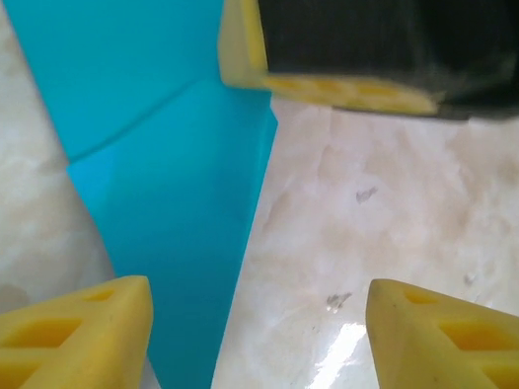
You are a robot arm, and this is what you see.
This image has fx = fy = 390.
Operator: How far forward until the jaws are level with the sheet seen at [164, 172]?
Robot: ~6.2 cm
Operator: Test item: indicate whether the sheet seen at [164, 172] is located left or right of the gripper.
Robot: left
